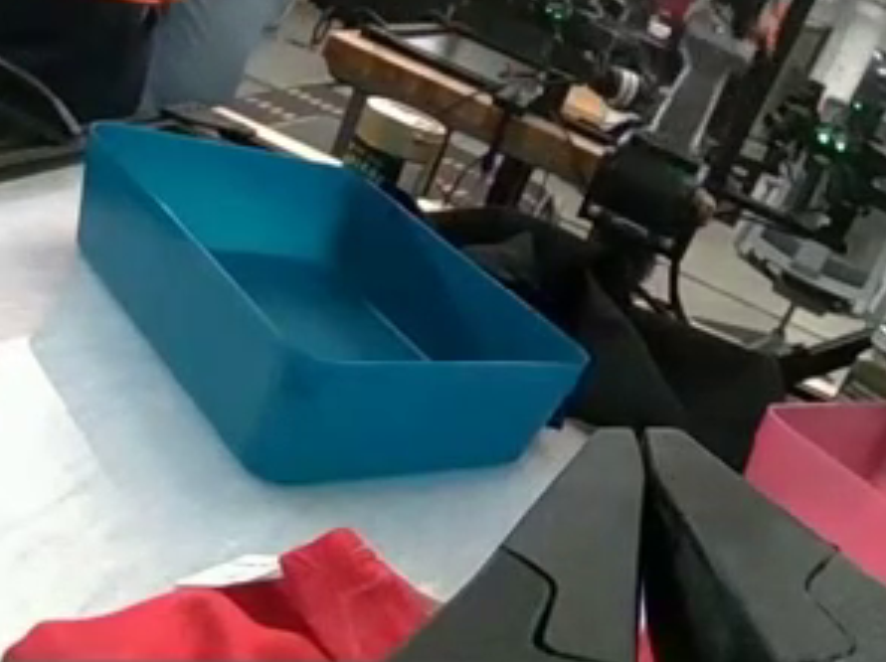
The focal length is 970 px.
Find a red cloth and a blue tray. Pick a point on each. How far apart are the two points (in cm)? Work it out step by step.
Red cloth: at (329, 615), depth ≈ 31.2 cm
Blue tray: at (389, 374), depth ≈ 40.9 cm
Difference in the image plane ≈ 7.2 cm
Depth difference = 40.9 − 31.2 = 9.7 cm
Total distance = √(difference in the image plane² + depth difference²) = √(7.2² + 9.7²) = 12.1 cm
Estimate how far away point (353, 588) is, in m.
0.33
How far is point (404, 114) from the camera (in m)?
0.66
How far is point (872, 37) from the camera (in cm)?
398.2
